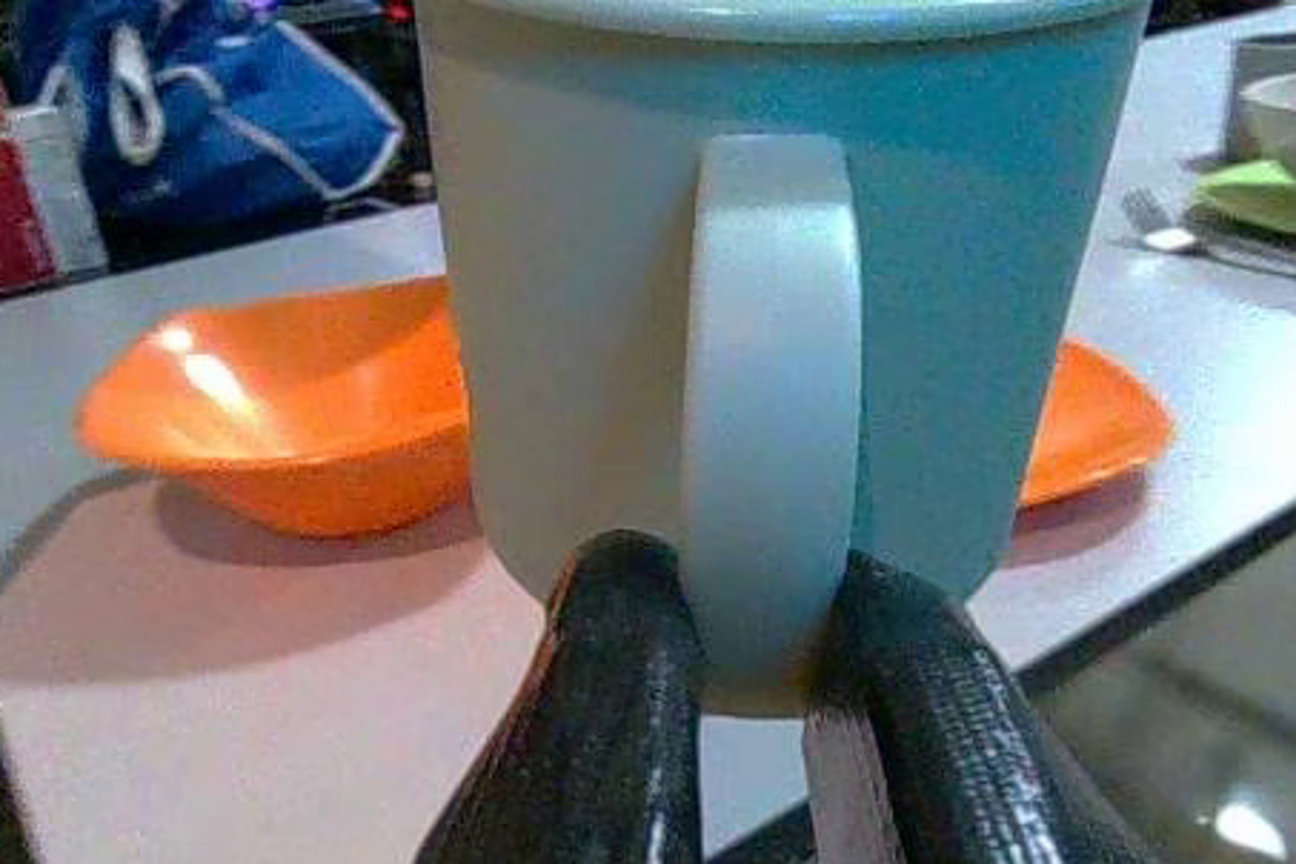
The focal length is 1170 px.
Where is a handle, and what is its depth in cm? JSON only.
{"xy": [773, 273], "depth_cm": 8.7}
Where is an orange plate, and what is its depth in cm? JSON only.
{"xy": [1105, 424], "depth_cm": 43.0}
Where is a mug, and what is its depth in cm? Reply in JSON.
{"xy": [773, 110], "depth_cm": 9.8}
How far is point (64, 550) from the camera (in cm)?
44.1
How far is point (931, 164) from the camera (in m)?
0.104
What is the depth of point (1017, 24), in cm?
9.9
